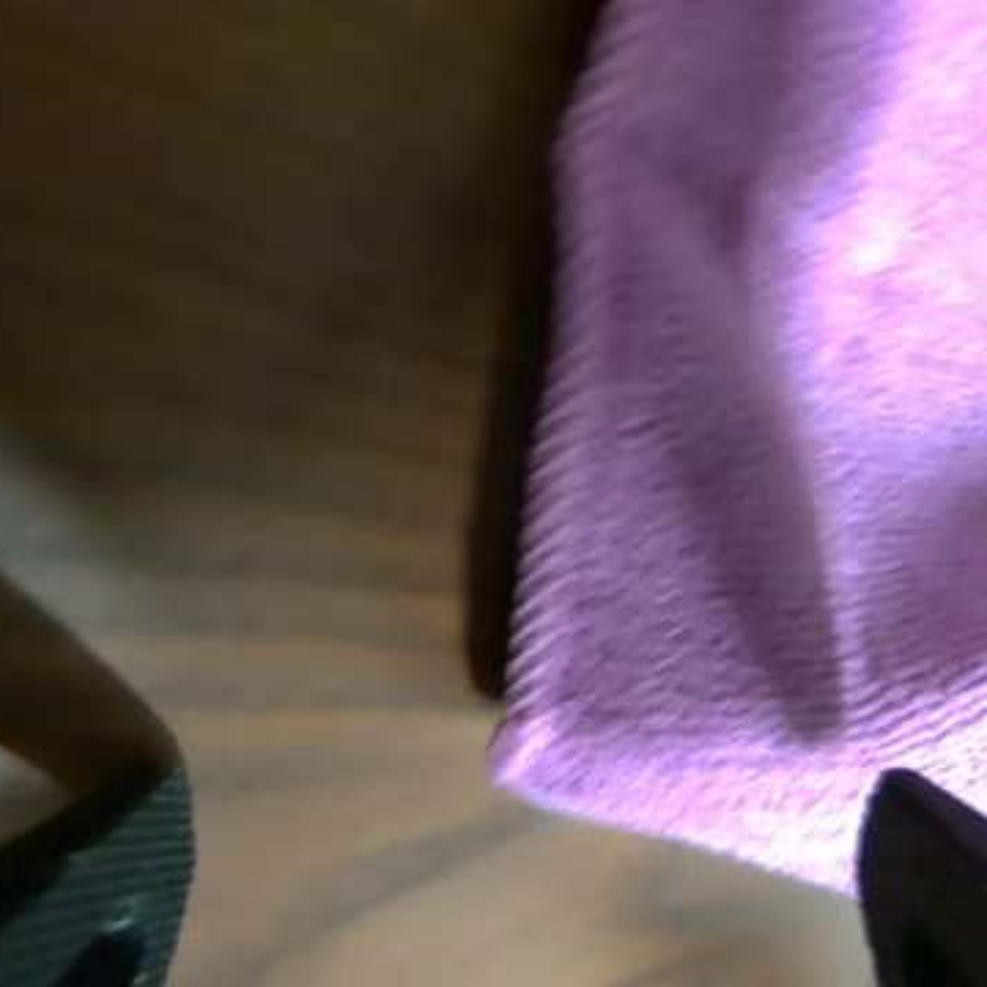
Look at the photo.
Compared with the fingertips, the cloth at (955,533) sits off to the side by 71 mm right.
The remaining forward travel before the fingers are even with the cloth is 53 mm.
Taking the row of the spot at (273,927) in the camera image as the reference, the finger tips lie above it.
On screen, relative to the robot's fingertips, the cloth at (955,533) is higher.
